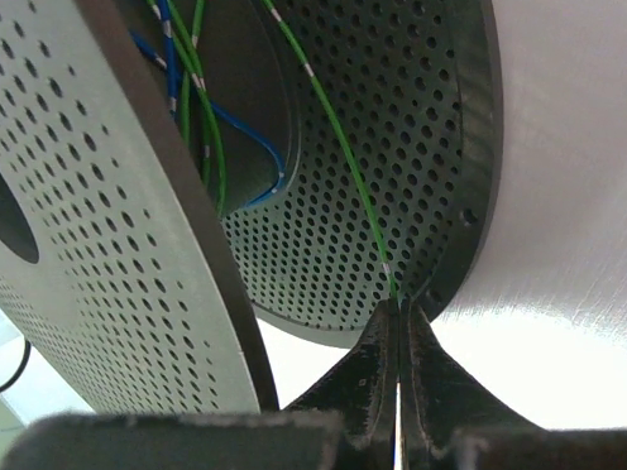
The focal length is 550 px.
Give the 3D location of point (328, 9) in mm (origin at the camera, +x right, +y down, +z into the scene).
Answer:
(4, -50, 123)

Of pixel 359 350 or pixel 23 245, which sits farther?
pixel 23 245

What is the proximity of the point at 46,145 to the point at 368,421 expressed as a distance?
6.9 centimetres

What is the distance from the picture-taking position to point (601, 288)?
0.106m

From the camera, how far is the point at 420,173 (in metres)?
0.129

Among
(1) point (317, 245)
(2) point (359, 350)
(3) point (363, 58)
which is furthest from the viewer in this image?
(1) point (317, 245)

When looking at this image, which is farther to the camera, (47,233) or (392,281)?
(392,281)

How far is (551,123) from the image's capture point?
9.6 cm

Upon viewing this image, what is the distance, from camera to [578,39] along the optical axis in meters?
0.085

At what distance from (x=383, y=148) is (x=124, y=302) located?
0.221 feet

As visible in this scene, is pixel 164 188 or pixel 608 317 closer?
pixel 164 188

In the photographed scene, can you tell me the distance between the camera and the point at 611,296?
105 mm

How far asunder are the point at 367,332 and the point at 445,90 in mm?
54

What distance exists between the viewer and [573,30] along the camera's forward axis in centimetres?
8.5

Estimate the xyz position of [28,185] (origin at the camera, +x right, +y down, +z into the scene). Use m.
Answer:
(-0.053, -0.009, 0.114)

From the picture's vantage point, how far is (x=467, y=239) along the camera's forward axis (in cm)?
12.6

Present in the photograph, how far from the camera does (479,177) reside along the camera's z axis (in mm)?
114

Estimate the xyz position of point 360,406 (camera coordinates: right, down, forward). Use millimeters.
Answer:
(7, 25, 79)

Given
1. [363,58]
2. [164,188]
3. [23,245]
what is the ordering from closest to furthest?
[164,188]
[363,58]
[23,245]

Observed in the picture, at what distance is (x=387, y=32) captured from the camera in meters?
0.116

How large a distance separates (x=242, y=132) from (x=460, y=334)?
0.081 metres

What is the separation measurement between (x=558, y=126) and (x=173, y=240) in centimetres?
7.0
